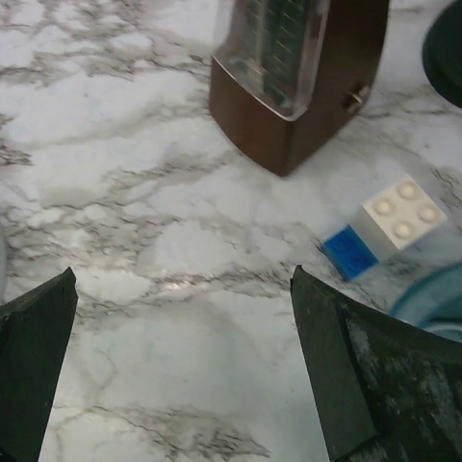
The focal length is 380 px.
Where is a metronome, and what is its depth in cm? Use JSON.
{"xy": [296, 62], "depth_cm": 21.0}
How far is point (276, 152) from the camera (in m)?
0.270
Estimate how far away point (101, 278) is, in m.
0.309
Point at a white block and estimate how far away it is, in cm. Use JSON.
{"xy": [399, 214], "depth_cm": 20.3}
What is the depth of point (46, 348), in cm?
12.0
